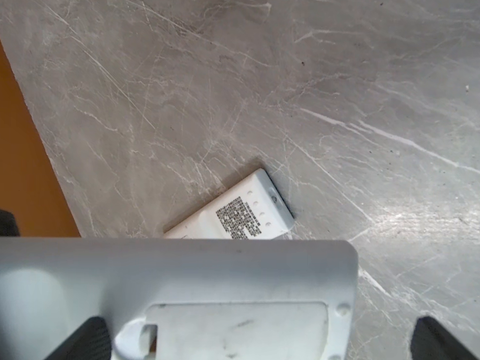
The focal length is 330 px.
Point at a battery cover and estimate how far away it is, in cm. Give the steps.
Pixel: (239, 337)
Endpoints: (154, 340), (326, 337)
Size in the image = √((326 − 154)² + (340 − 337)²) = 172 px
Actual size ≈ 5.7 cm
Distance = focal length × actual size ÷ size in the image = 330 × 5.7 ÷ 172 = 10.9 cm
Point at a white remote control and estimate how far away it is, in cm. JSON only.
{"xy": [163, 284], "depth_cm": 10.0}
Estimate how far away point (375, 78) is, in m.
0.191
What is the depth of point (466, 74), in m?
0.166
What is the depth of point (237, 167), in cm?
27.5
